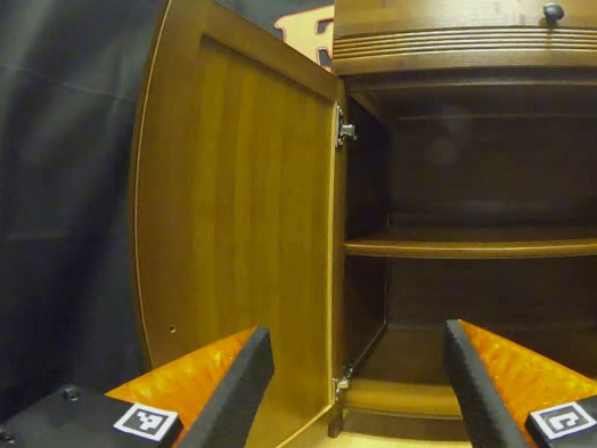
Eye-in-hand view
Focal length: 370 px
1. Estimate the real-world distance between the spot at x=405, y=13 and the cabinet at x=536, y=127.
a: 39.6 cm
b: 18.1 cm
a: 39.6 cm
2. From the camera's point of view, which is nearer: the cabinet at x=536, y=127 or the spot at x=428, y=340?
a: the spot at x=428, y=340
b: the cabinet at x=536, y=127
b: the cabinet at x=536, y=127
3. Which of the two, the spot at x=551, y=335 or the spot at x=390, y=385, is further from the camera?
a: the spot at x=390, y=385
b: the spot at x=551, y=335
b: the spot at x=551, y=335
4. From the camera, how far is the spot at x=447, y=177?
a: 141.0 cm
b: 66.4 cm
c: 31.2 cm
b: 66.4 cm
